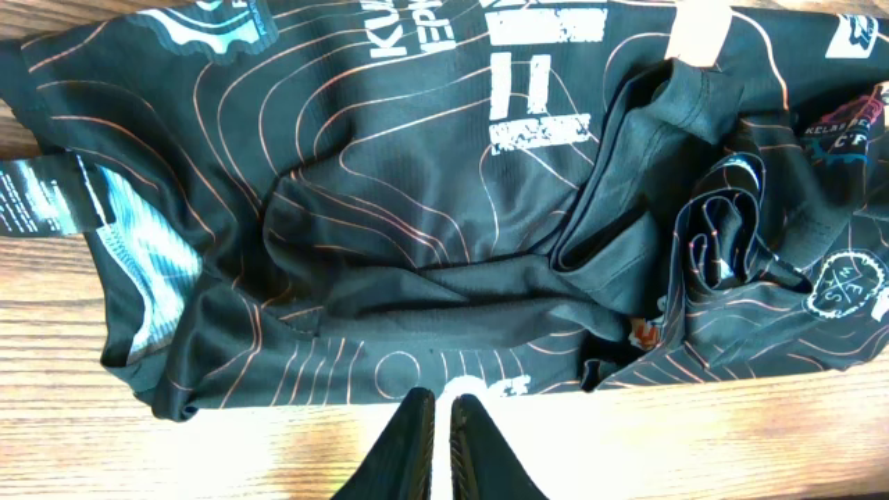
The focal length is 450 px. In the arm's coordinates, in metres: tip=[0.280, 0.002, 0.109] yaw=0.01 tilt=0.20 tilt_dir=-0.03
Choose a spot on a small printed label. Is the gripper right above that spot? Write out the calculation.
Small printed label: at (853, 40)
Spot straight below the gripper: (395, 223)
Error right in the picture ≈ 0.204 m
Error up in the picture ≈ 0.068 m
Picture right, in the arm's axes = (cos(yaw), sin(yaw)) = (cos(0.01), sin(0.01)) = (1.000, 0.010)
Picture up, in the arm's axes = (-sin(yaw), cos(yaw)) = (-0.010, 1.000)
Move = error right × picture right + error up × picture up = 0.204 × (1.000, 0.010) + 0.068 × (-0.010, 1.000) = (0.203, 0.070) m
Target = tip + move = (0.280, 0.002) + (0.203, 0.070) = (0.483, 0.072) m
Distance to move = √(0.203² + 0.070²) = 0.215 m
Lined up (within 0.02 m)? 0.215 ≥ 0.02, so no
